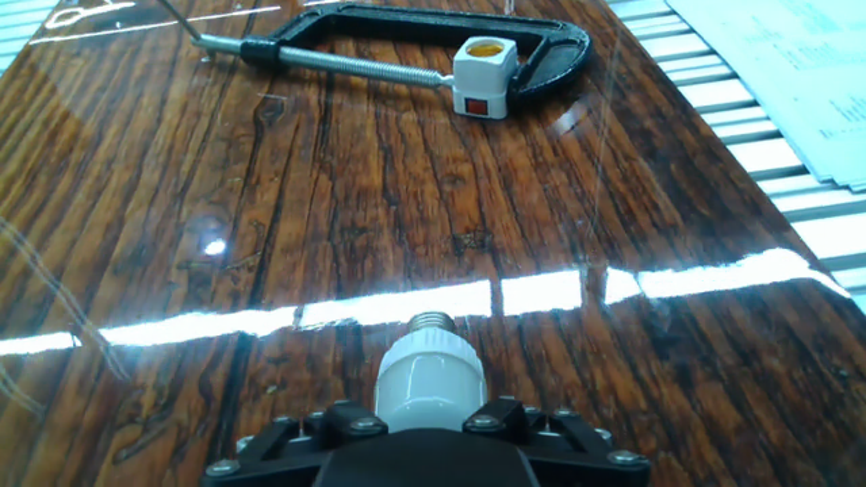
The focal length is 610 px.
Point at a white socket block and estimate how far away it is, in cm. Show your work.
Location: (482, 72)
Edge pixels: (479, 116), (489, 37)
Apparent span = √((489 - 479)² + (116 - 37)²) = 80 px
Real span ≈ 6.1 cm
Depth = focal length × real span / apparent span = 610 × 6.1 / 80 = 46.5 cm
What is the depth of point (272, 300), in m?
0.358
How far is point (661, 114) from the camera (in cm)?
45.2
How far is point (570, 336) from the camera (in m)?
0.318
